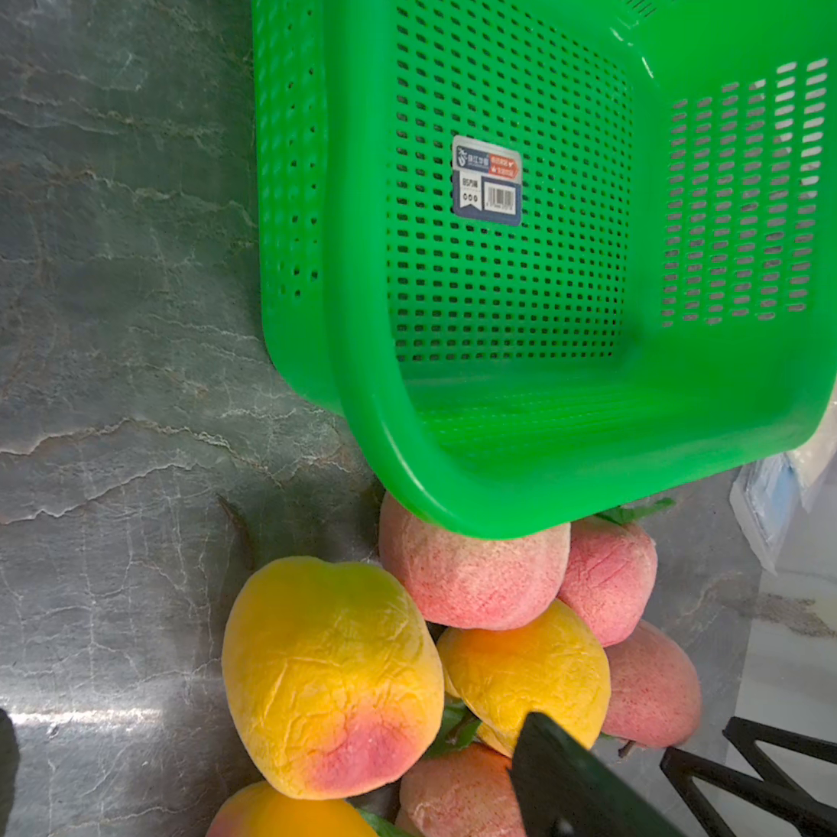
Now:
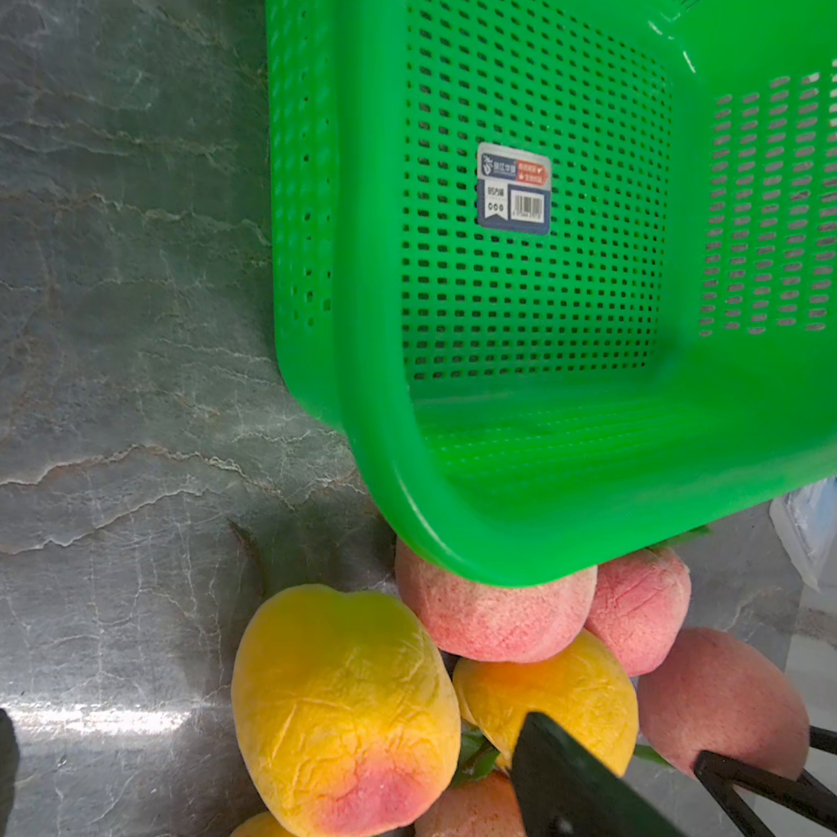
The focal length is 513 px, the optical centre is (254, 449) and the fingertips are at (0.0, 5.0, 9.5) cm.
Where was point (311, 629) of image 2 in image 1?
[300, 593]
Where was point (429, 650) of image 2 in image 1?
[414, 613]
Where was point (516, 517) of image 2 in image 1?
[497, 475]
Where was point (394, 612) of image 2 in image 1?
[379, 579]
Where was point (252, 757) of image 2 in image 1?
[244, 719]
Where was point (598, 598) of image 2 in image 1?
[571, 570]
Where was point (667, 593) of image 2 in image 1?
[635, 564]
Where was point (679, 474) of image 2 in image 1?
[643, 444]
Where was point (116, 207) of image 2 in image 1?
[107, 184]
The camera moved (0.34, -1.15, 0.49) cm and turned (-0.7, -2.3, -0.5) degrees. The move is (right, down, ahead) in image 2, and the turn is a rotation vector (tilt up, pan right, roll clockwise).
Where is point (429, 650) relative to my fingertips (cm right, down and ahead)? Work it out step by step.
Match in image 1: (414, 613)
Lens distortion: small
Corrected for the turn = (414, 613) rotated by (0.7, 2.3, 0.5) degrees = (435, 610)
Shift in y = 610 - 650 = -40 px
Pixels from centre = 610 - 449 = 161 px
Depth = (focal length * move down - pixels from centre * move ahead) / shift = (513 * (-1.15) - 161 * 0.49) / (-40) = (-589.95 - 78.89) / (-40) = -668.84 / (-40) = 16.7 cm
Right of the camera: about 5.7 cm
Down from the camera: about 6.1 cm
From the fingertips = (right, down, depth) - fingertips = (5.7, 6.1, 16.7) - (0.0, 5.0, 9.5) = (5.7, 1.1, 7.2) cm
Between the fingers? no
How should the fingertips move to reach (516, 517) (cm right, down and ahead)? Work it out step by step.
Match in image 1: (497, 475)
Lens distortion: small
Corrected for the turn = (497, 475) rotated by (0.7, 2.3, 0.5) degrees = (522, 471)
Shift in y = 471 - 517 = -46 px
Pixels from centre = 471 - 449 = 22 px
Depth = (focal length * move down - pixels from centre * move ahead) / shift = (513 * (-1.15) - 22 * 0.49) / (-46) = (-589.95 - 10.78) / (-46) = -600.73 / (-46) = 13.1 cm
Right of the camera = (x - centre x) * depth / focal length = (516 - 254) * 13.1 / 513 = 6.7 cm
Down from the camera = (y - centre y) * depth / focal length = (517 - 449) * 13.1 / 513 = 1.7 cm
From the fingertips = (right, down, depth) - fingertips = (6.7, 1.7, 13.1) - (0.0, 5.0, 9.5) = (6.7, -3.3, 3.6) cm
Between the fingers? no
